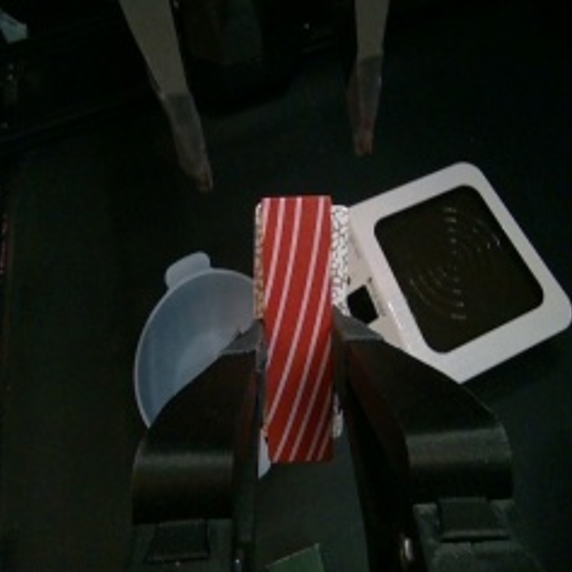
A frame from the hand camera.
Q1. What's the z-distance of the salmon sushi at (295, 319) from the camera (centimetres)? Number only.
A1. 13.2

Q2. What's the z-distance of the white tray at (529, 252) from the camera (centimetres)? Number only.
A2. 36.1

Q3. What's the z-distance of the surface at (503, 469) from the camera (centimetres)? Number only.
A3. 7.2

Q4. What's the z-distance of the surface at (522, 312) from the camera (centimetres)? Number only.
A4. 34.0

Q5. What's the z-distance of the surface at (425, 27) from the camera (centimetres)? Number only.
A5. 62.7

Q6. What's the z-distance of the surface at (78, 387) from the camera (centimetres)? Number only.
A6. 37.8

